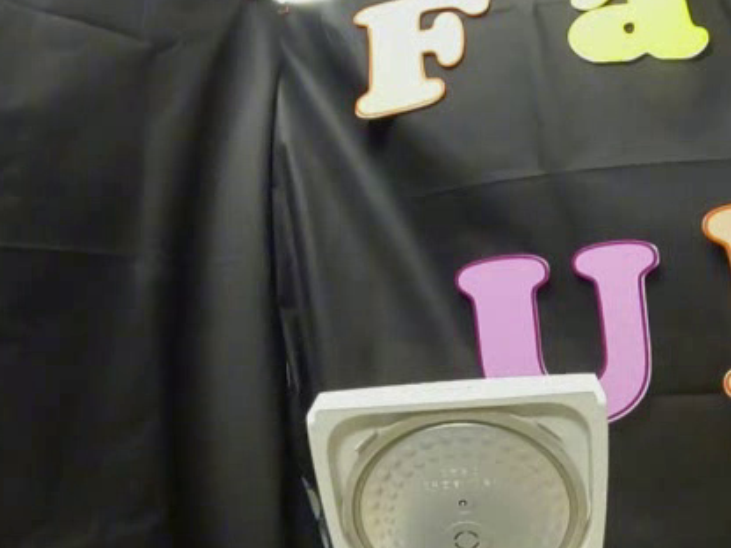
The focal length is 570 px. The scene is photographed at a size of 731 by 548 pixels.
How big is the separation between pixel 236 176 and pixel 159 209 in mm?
187

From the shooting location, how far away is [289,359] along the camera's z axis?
91.7 centimetres

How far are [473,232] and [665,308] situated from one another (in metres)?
0.339

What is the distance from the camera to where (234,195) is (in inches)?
36.76

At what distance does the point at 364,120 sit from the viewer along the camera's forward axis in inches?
41.43

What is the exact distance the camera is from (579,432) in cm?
38.0

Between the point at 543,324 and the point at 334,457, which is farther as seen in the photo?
the point at 543,324

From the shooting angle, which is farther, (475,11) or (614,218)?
(475,11)

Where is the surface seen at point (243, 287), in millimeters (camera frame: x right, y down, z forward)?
(-197, 20, 890)

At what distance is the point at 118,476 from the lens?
61.8cm

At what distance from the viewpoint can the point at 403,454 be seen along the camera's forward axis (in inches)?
16.50

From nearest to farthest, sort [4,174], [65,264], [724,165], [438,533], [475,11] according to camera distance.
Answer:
[438,533]
[4,174]
[65,264]
[724,165]
[475,11]

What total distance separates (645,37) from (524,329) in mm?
619

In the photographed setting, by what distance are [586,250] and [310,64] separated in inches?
28.49

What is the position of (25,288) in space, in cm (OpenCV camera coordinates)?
(-39.9, 0.4, 57.3)

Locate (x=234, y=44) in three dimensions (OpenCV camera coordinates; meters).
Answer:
(-0.274, -0.539, 1.048)

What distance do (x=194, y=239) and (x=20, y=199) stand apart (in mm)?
315

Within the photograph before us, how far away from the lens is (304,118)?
1.069 metres

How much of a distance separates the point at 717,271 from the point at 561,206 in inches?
10.59

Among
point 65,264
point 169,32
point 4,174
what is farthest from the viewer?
point 169,32

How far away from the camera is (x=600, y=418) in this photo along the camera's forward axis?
371 mm

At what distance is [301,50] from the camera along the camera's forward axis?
1138 mm

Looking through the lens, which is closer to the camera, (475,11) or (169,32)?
(169,32)
